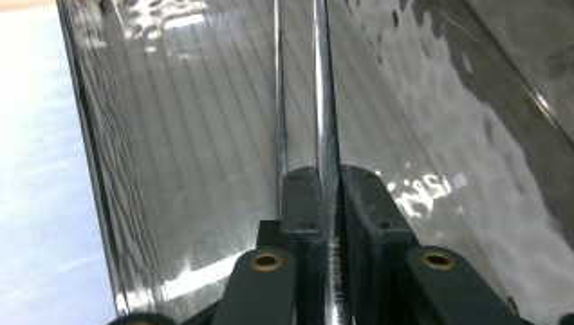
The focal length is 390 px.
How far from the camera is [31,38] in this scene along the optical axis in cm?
22.7

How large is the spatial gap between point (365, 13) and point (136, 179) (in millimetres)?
162

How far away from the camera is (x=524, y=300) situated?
176mm

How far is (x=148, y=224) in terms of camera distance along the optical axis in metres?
0.182

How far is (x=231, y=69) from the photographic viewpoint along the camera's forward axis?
0.228 metres

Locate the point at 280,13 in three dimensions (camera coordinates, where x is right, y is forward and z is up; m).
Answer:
(-0.004, 0.252, 0.095)

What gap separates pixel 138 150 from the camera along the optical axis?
7.85 inches

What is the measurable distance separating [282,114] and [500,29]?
12.5 centimetres

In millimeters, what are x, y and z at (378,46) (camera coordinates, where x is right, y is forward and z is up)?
(55, 234, 69)

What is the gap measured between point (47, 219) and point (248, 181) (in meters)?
0.093

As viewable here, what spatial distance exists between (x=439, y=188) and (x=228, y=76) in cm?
13.1

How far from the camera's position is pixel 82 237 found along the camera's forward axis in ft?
0.585

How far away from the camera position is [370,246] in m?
0.077

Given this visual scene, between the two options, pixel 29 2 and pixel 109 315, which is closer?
pixel 109 315

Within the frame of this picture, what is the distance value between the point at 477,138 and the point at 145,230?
153mm

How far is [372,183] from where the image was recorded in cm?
10.3

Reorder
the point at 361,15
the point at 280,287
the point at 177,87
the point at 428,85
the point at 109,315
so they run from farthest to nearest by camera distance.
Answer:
1. the point at 361,15
2. the point at 177,87
3. the point at 428,85
4. the point at 109,315
5. the point at 280,287

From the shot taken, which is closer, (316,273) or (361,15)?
(316,273)

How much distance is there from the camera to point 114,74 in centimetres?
21.9

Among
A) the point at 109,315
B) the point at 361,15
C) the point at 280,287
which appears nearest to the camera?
the point at 280,287

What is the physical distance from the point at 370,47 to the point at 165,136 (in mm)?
133

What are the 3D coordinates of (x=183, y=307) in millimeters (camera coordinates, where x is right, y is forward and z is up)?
(-44, 166, -62)

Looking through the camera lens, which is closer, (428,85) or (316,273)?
(316,273)
